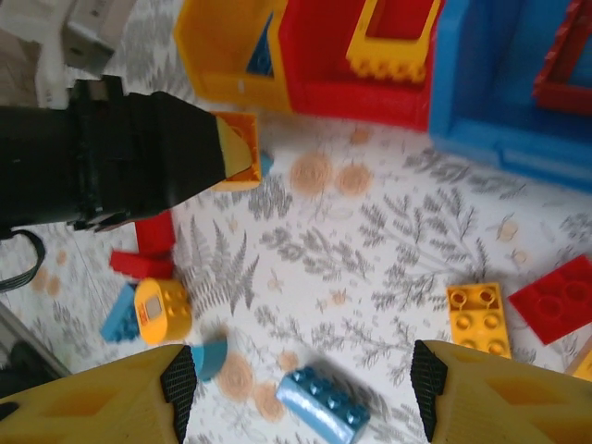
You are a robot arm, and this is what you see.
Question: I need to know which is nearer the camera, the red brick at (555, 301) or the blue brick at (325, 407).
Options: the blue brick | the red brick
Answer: the red brick

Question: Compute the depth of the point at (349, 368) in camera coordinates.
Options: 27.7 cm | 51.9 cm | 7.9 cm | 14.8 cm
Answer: 27.7 cm

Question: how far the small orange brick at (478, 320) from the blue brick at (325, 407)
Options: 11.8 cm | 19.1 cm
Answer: 11.8 cm

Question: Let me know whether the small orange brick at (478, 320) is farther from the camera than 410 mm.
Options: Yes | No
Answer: No

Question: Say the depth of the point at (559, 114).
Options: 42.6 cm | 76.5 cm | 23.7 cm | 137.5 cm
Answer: 23.7 cm

